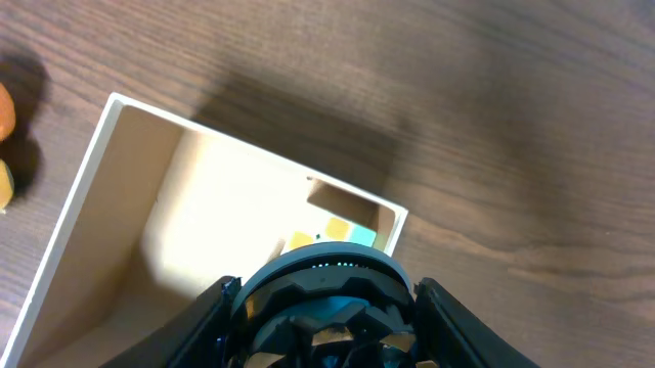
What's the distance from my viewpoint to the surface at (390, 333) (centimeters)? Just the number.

7.2

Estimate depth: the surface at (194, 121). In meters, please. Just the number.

0.294

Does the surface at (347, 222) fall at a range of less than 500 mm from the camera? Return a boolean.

true

